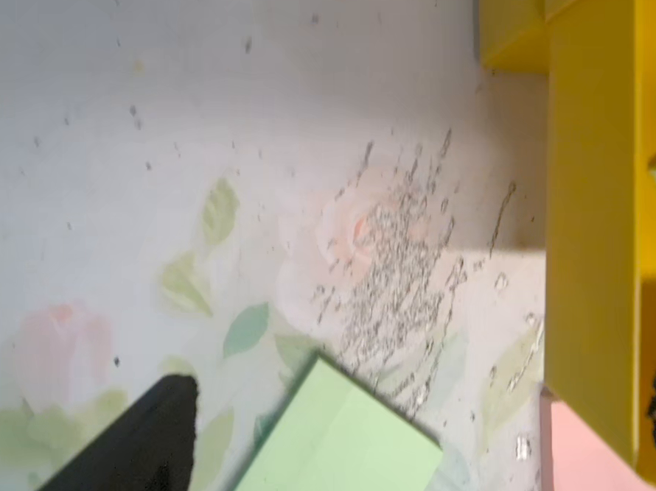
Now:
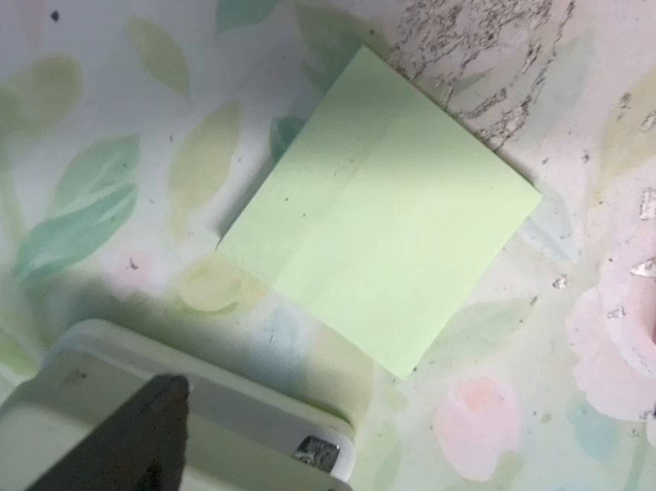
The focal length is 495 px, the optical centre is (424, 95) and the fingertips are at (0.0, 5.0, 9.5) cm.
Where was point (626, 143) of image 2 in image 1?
[499, 403]
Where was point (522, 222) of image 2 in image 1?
[433, 474]
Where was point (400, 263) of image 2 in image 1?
out of view
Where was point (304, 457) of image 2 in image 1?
out of view
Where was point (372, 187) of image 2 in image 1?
[326, 462]
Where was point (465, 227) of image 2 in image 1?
[392, 484]
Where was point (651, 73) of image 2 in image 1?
[507, 351]
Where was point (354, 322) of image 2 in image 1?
out of view
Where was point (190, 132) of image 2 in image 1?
[199, 433]
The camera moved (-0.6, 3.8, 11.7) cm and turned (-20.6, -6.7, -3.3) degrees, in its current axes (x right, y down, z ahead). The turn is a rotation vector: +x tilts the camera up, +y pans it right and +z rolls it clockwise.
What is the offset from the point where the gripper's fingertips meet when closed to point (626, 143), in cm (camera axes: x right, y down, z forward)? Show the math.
In image 1: (499, 403)
Lens distortion: small
Corrected for the turn = (499, 403) rotated by (20.6, 6.7, 3.3) degrees = (534, 202)
Disparity in x = 534 - 626 = -92 px
Pixels from centre = 534 - 424 = 110 px
Depth = (focal length * move right - pixels from centre * move ahead) / disparity = (495 * (-0.6) - 110 * 11.7) / (-92) = (-297 - 1287) / (-92) = -1584 / (-92) = 17.2 cm
Right of the camera = (x - centre x) * depth / focal length = (626 - 424) * 17.2 / 495 = 7.0 cm
Down from the camera = (y - centre y) * depth / focal length = (143 - 95) * 17.2 / 495 = 1.7 cm
From the fingertips = (right, down, depth) - fingertips = (7.0, 1.7, 17.2) - (0.0, 5.0, 9.5) = (7.0, -3.3, 7.7) cm
Would the fingertips close on that exact spot? no
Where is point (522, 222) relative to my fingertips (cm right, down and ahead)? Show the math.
In image 1: (433, 474)
Lens distortion: small
Corrected for the turn = (433, 474) rotated by (20.6, 6.7, 3.3) degrees = (472, 248)
Disparity in x = 472 - 522 = -50 px
Pixels from centre = 472 - 424 = 48 px
Depth = (focal length * move right - pixels from centre * move ahead) / disparity = (495 * (-0.6) - 48 * 11.7) / (-50) = (-297 - 561.6) / (-50) = -858.6 / (-50) = 17.2 cm
Right of the camera ~ 3.4 cm
Down from the camera ~ 4.1 cm
From the fingertips = (right, down, depth) - fingertips = (3.4, 4.1, 17.2) - (0.0, 5.0, 9.5) = (3.4, -0.9, 7.7) cm
Would the fingertips close on that exact spot? no
